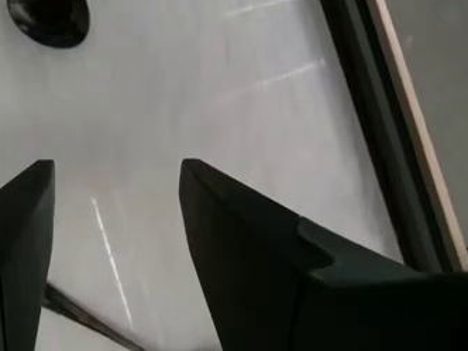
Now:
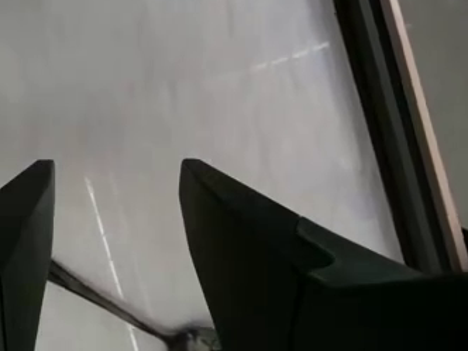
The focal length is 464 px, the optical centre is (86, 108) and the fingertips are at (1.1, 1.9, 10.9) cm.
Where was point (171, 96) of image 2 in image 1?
[172, 116]
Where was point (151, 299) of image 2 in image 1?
[160, 327]
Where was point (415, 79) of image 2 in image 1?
[411, 96]
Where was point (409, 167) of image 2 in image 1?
[410, 185]
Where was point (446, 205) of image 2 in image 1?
[448, 221]
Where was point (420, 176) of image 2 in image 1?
[421, 194]
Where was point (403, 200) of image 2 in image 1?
[406, 219]
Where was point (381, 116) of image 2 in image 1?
[379, 135]
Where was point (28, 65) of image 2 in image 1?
[33, 86]
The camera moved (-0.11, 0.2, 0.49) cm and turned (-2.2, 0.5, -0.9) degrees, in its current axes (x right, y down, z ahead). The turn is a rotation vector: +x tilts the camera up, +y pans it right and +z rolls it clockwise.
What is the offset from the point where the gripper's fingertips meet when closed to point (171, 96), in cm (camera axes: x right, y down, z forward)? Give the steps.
In image 1: (172, 116)
Lens distortion: small
Without the rotation = (172, 116) rotated by (2.2, -0.5, 0.9) degrees = (168, 99)
Shift in x = 168 - 171 = -3 px, too small to triangulate
Depth ≈ 26.0 cm
Right of the camera = (x - centre x) · depth / focal length = (171 - 86) · 26.0 / 464 = 4.8 cm
Down from the camera = (y - centre y) · depth / focal length = (96 - 108) · 26.0 / 464 = -0.7 cm
From the fingertips = (right, down, depth) - fingertips = (4.8, -0.7, 26.0) - (1.1, 1.9, 10.9) = (3.7, -2.6, 15.1) cm
Would closing now pinch that exact spot? no
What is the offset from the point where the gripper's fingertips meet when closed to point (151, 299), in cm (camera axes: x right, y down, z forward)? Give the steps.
In image 1: (160, 327)
Lens distortion: small
Without the rotation = (160, 327) rotated by (2.2, -0.5, 0.9) degrees = (151, 306)
Shift in y = 306 - 299 = 7 px, too small to triangulate
Depth ≈ 26.0 cm
Right of the camera = (x - centre x) · depth / focal length = (151 - 86) · 26.0 / 464 = 3.6 cm
Down from the camera = (y - centre y) · depth / focal length = (299 - 108) · 26.0 / 464 = 10.7 cm
From the fingertips = (right, down, depth) - fingertips = (3.6, 10.7, 26.0) - (1.1, 1.9, 10.9) = (2.5, 8.8, 15.1) cm
Would closing now pinch that exact spot? no
